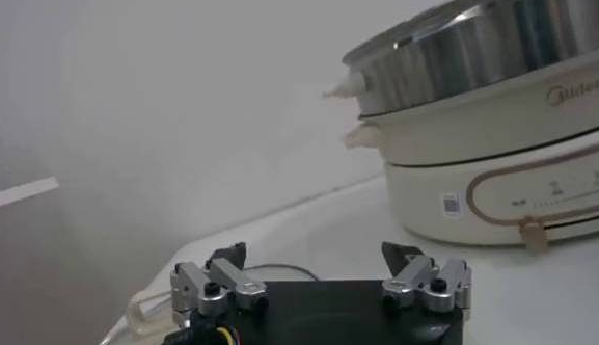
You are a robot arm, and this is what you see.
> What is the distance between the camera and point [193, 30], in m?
0.661
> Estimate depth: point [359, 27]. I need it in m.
0.669
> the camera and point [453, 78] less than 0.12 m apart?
no
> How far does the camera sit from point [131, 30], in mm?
657
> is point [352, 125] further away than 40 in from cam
no
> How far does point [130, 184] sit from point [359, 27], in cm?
57.1
